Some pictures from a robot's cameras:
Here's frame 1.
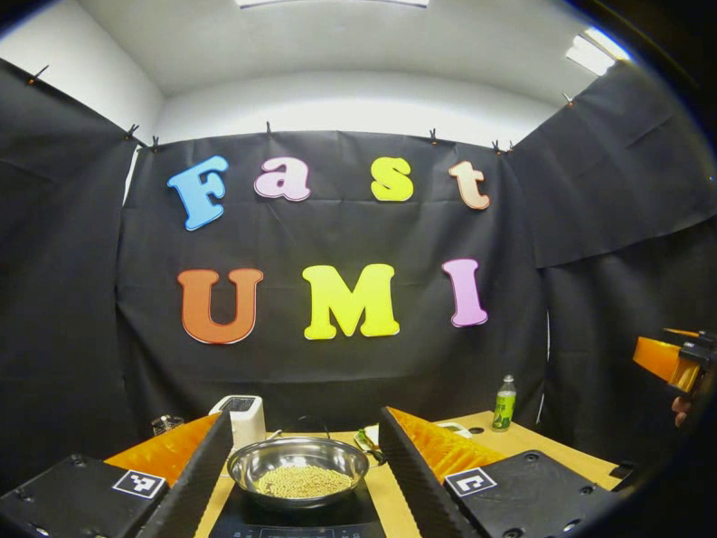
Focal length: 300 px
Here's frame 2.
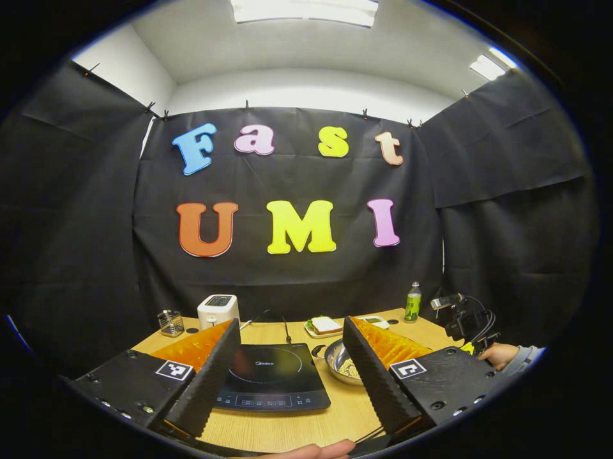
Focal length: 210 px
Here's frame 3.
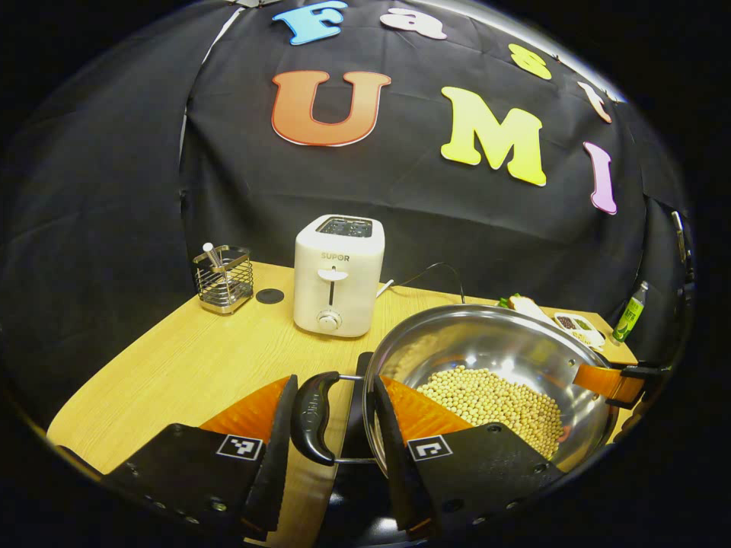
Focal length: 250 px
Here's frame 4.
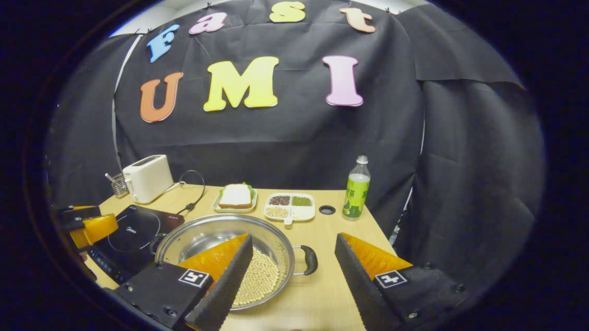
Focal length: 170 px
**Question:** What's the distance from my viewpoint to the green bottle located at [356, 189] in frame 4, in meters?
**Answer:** 0.419 m

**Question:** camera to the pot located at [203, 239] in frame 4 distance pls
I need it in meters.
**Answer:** 0.305 m

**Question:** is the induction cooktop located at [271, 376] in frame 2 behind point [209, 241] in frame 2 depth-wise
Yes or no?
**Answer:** no

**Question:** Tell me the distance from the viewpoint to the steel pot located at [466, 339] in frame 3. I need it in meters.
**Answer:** 0.245 m

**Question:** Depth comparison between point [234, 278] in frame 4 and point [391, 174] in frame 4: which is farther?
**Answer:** point [391, 174] in frame 4

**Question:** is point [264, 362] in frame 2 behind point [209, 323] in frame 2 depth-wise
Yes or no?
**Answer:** no

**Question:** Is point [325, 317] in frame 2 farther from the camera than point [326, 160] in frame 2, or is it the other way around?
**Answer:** point [326, 160] in frame 2

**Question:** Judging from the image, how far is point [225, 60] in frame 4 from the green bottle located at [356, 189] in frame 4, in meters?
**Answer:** 0.864 m

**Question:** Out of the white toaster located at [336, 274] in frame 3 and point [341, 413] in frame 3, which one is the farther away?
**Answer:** the white toaster located at [336, 274] in frame 3

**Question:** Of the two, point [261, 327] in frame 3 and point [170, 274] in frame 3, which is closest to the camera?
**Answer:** point [261, 327] in frame 3

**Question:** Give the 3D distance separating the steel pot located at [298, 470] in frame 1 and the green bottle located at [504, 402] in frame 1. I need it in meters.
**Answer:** 0.589 m

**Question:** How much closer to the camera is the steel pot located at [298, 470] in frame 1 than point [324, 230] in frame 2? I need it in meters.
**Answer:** 0.570 m

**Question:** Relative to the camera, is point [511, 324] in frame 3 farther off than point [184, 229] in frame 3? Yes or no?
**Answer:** no

